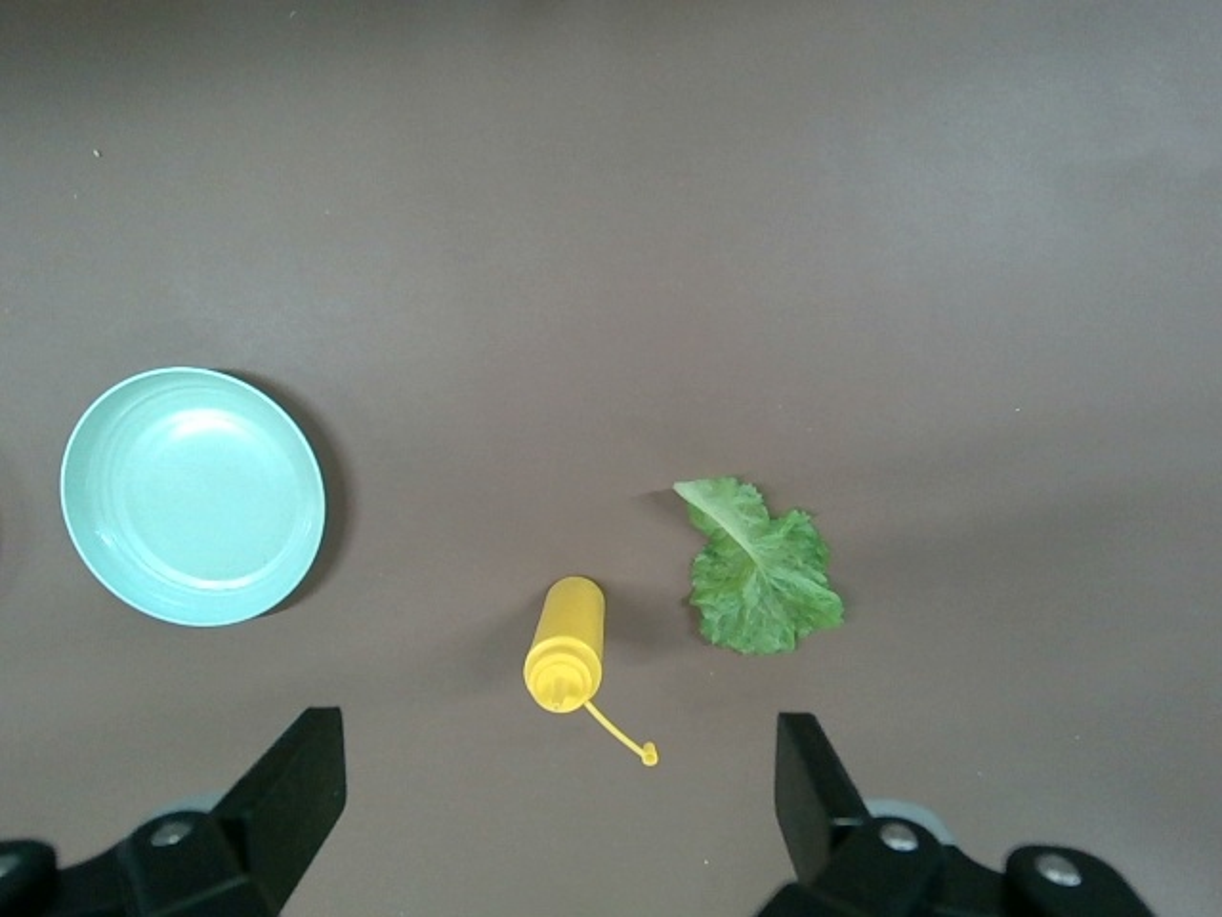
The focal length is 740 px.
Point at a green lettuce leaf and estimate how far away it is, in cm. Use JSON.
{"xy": [760, 572], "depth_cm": 56.5}
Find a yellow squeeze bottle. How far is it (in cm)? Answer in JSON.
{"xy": [566, 644], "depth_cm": 45.3}
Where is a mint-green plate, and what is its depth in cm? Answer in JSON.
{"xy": [191, 499], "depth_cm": 57.2}
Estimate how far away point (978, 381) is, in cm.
56.4
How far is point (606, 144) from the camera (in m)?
0.539
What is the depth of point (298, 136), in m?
0.538
